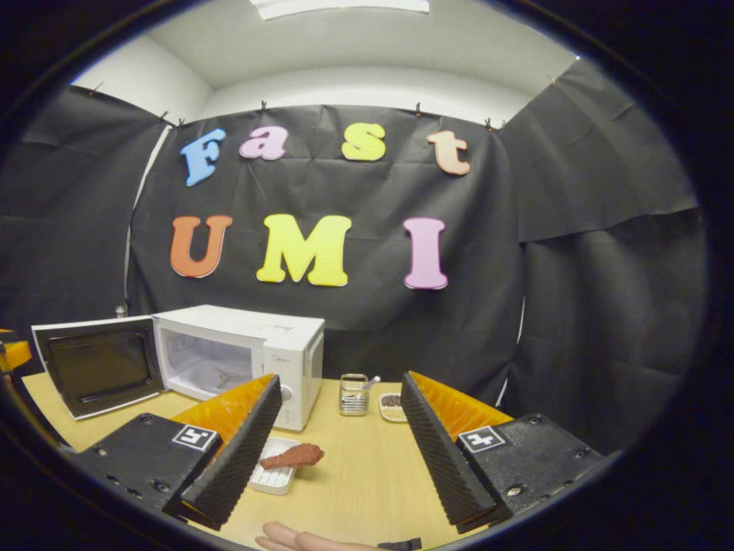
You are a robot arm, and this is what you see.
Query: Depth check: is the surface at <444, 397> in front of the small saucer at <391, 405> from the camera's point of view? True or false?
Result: true
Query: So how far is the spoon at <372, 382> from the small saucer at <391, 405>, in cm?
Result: 13.1cm
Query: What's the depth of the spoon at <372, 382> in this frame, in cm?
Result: 54.9cm
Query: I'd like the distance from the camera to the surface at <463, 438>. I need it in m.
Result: 0.066m
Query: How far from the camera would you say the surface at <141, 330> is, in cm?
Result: 39.8cm
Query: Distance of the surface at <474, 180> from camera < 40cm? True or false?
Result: false
